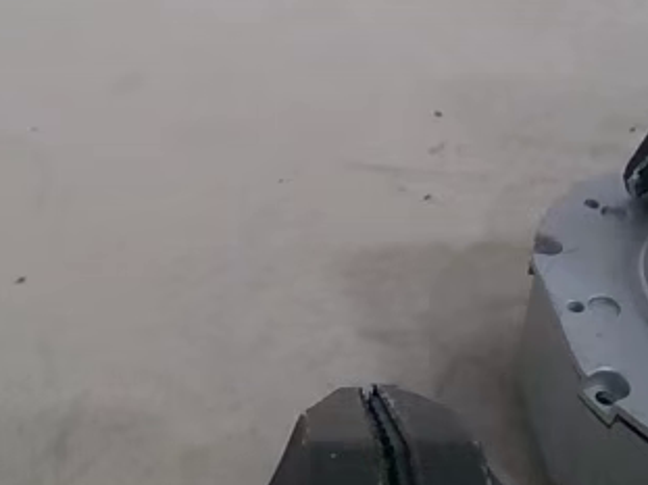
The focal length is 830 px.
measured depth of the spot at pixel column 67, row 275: 18 centimetres
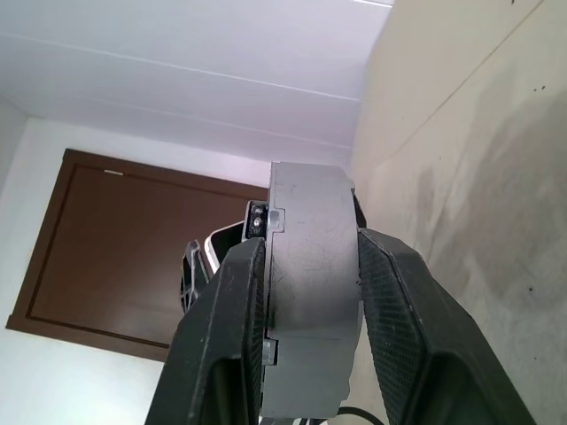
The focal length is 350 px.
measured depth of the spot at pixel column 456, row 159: 26 centimetres
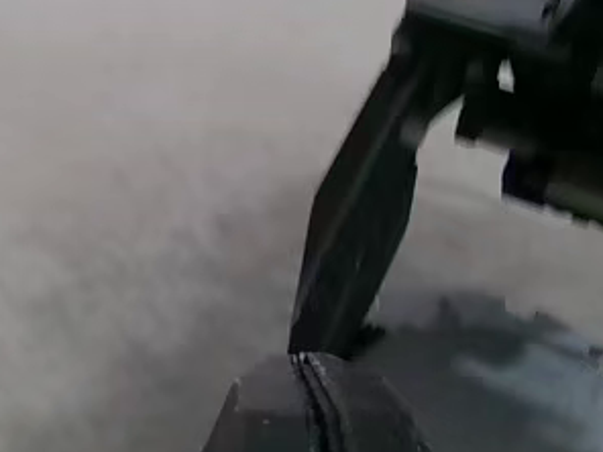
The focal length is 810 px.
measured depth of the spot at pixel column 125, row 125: 29 centimetres
